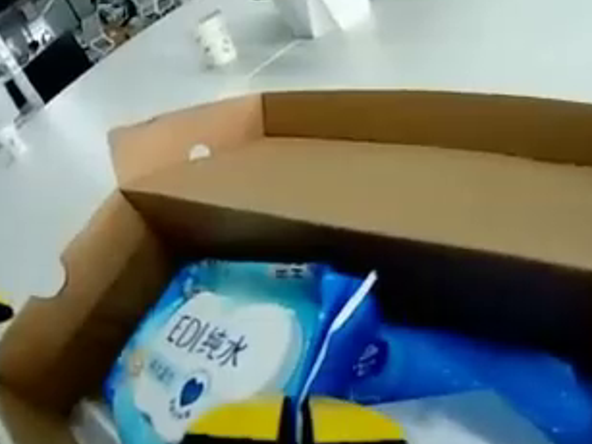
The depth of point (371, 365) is six inches.
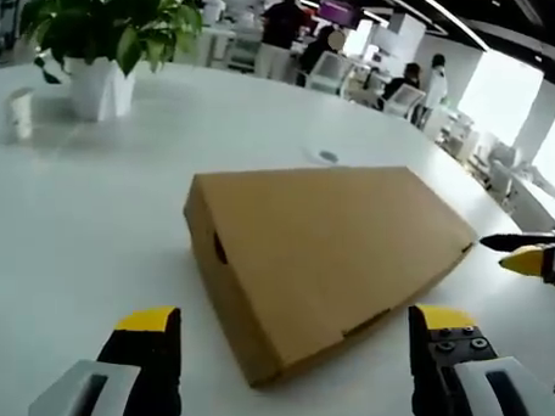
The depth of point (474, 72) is one hundred fifty-one inches.
